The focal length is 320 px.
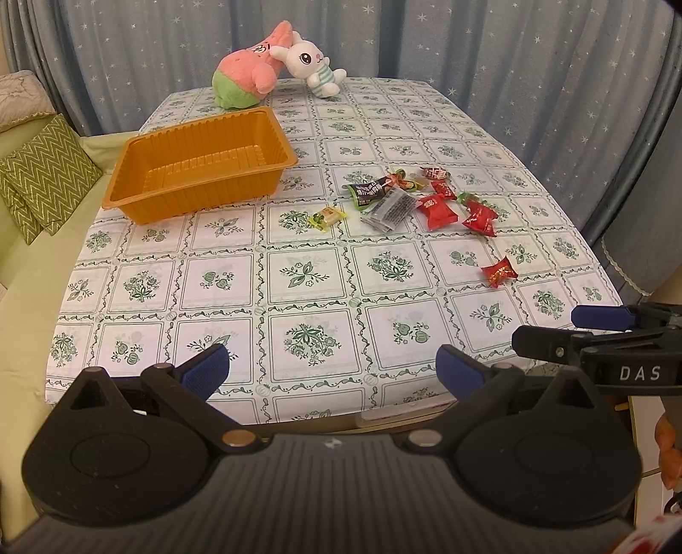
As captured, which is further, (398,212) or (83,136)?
(83,136)

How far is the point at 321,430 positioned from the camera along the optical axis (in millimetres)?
259

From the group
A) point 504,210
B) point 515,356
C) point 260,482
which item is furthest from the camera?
point 504,210

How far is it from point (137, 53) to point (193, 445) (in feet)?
4.36

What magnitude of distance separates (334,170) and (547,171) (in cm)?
114.3

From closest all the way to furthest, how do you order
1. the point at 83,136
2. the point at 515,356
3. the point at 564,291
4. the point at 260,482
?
the point at 260,482 → the point at 515,356 → the point at 564,291 → the point at 83,136

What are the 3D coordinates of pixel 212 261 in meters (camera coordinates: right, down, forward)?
(-0.145, -0.010, 0.366)

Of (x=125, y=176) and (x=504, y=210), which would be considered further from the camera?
(x=504, y=210)

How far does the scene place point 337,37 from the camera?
780mm

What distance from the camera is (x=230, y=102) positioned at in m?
0.61

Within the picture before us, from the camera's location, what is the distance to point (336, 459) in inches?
2.14

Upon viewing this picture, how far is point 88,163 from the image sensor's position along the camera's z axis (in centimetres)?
97.2

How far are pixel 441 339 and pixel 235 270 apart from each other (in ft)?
0.80

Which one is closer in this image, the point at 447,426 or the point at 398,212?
the point at 447,426

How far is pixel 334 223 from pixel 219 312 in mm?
187

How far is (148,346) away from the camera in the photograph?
290mm

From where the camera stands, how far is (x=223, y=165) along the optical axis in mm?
496

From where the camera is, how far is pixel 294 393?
27.4 centimetres

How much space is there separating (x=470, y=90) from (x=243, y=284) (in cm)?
101.7

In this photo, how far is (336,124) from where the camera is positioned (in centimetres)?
59.3

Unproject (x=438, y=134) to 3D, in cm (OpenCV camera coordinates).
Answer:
(22.1, -28.3, 59.8)

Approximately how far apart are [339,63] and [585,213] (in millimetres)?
1202

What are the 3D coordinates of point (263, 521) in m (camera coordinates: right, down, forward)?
(-0.011, 0.040, 0.038)
